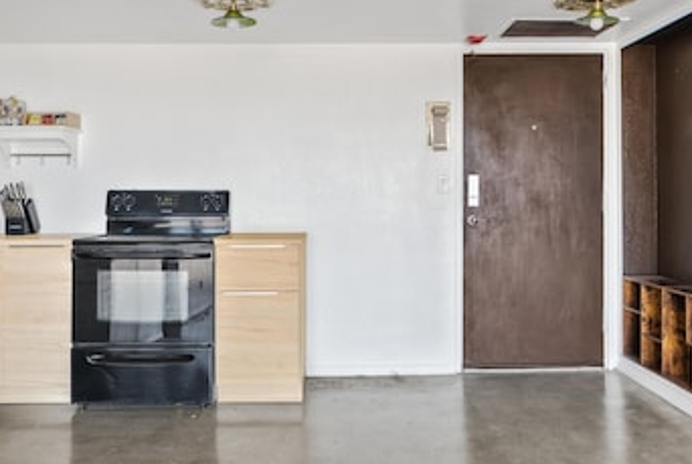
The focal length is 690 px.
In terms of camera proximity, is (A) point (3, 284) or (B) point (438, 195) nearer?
(A) point (3, 284)

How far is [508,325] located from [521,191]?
0.85 metres

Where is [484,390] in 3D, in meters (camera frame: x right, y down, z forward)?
(0.79, 0.89, 4.05)

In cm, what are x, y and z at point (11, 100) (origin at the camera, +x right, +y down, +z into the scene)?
(-208, -82, 417)

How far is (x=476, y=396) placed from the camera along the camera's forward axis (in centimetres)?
393

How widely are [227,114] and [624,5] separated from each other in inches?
92.7

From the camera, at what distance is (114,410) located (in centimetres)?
370

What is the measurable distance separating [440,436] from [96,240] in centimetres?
202

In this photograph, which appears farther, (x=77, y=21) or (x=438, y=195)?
(x=438, y=195)

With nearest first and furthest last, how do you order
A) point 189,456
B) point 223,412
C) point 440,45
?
point 189,456, point 223,412, point 440,45

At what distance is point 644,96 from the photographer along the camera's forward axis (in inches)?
170

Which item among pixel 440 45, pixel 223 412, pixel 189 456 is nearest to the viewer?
pixel 189 456

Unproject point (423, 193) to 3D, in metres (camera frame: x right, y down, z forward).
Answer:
(0.49, -0.25, 4.34)

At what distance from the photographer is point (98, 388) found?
3.66m

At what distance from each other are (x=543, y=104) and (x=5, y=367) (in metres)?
3.51

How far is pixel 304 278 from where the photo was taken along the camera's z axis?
3.98 metres

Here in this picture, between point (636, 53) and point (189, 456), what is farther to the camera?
point (636, 53)

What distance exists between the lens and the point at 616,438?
3269 millimetres

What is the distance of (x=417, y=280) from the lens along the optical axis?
4360 mm

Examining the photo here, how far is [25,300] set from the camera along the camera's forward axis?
3.66 m

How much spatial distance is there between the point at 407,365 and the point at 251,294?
1225 mm

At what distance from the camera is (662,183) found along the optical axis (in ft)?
13.9

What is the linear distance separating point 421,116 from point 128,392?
2.34 metres
